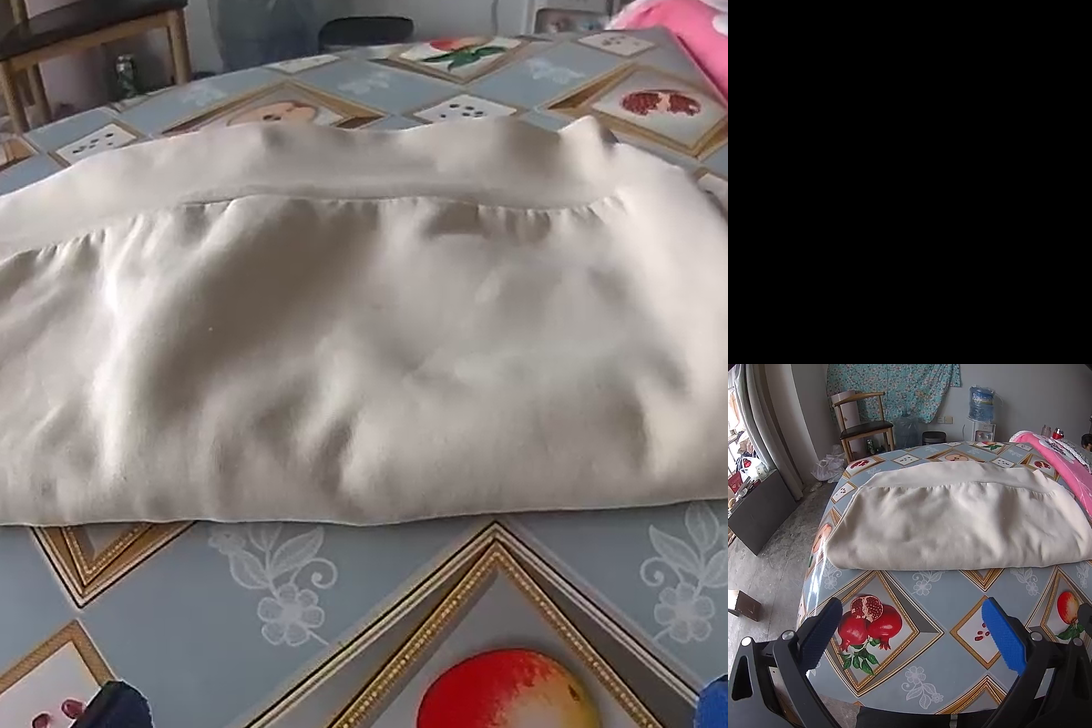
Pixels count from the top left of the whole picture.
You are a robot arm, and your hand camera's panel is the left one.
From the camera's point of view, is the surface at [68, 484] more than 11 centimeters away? Yes
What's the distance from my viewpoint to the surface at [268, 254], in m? 0.288 meters
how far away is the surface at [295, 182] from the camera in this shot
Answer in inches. 13.0 inches
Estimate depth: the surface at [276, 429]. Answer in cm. 22.6 centimeters
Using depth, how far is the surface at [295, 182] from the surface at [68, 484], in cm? 18.4 centimeters
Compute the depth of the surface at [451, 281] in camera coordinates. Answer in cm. 26.9 centimeters
